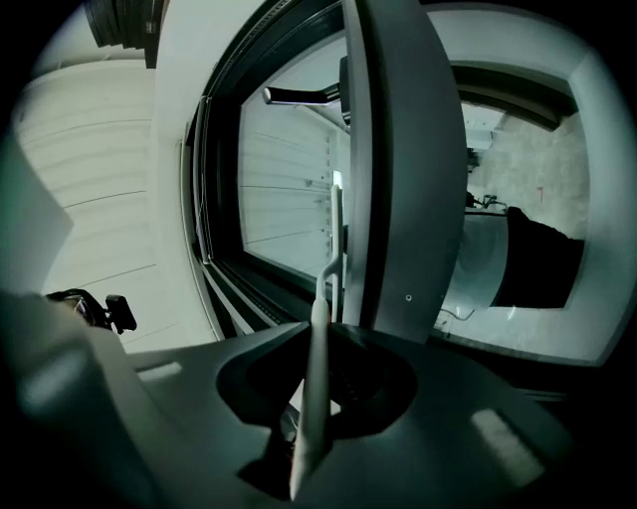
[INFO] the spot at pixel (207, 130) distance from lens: 44.5 centimeters
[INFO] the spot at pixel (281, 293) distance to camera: 39.4 centimeters
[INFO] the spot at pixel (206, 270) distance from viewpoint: 58.9 centimeters
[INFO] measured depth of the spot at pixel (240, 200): 66.3 centimeters
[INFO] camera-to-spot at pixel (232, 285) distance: 43.1 centimeters
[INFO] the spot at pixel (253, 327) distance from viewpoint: 30.3 centimeters
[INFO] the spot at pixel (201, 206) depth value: 53.2 centimeters
